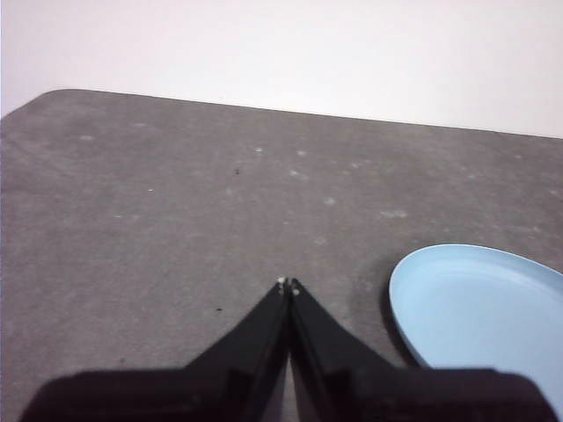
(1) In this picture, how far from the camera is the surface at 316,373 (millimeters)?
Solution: Maybe 79 millimeters.
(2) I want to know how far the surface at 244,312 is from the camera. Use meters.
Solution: 0.314 meters or so.
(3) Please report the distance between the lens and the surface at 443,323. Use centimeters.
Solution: Somewhere near 32.7 centimeters.
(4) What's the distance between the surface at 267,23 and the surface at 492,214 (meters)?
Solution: About 0.475 meters apart.
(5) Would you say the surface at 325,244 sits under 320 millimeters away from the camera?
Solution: No.
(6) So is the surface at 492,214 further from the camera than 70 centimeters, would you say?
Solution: No.
